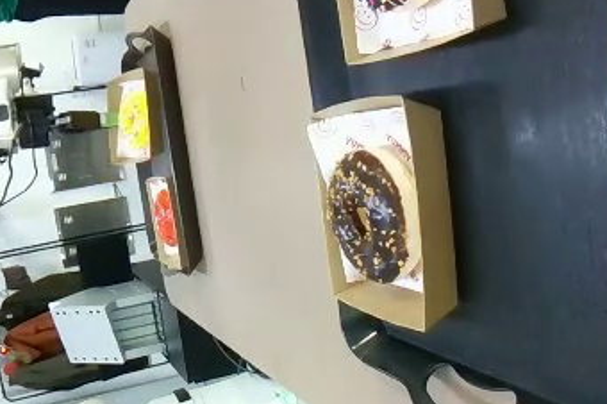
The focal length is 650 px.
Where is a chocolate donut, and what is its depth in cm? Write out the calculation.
Pixel: (372, 192)
Edge pixels: (367, 151), (378, 281)
Apparent span = sqrt((378 - 367)**2 + (281 - 151)**2) = 130 px
True span ~ 9.0 cm
Depth = focal length * true span / apparent span = 650 * 9.0 / 130 = 45.0 cm
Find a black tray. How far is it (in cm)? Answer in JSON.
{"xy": [531, 93], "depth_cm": 30.4}
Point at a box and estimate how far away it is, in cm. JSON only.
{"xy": [470, 2], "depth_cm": 29.5}
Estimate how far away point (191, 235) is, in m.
0.964
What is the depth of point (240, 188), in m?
0.769
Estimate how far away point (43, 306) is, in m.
4.002
